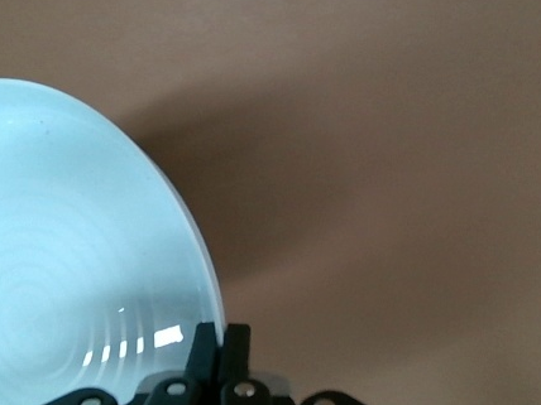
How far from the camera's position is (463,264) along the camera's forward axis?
0.450 m

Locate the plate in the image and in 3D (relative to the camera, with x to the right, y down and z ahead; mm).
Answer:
[17, 276], at (-103, 30, 196)

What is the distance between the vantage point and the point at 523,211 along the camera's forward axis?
1.424 ft

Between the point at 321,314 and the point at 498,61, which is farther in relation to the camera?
the point at 321,314

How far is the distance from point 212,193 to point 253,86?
3.87 inches

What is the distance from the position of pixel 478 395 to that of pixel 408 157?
0.253m

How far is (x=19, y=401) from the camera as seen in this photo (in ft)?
0.664

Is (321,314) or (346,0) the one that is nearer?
(346,0)

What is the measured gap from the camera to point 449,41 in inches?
15.28

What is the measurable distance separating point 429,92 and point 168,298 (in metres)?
0.303

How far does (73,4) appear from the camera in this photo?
0.367 meters

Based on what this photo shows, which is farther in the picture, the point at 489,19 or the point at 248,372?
the point at 489,19

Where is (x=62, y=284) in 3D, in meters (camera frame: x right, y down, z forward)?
(-0.082, 0.032, 0.193)

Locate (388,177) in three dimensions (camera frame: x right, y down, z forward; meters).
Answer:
(0.102, -0.022, 0.425)

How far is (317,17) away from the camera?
0.380 meters

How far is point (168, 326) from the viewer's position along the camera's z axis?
7.34 inches

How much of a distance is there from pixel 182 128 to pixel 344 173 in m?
0.143

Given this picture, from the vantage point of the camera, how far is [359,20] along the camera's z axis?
0.382 m
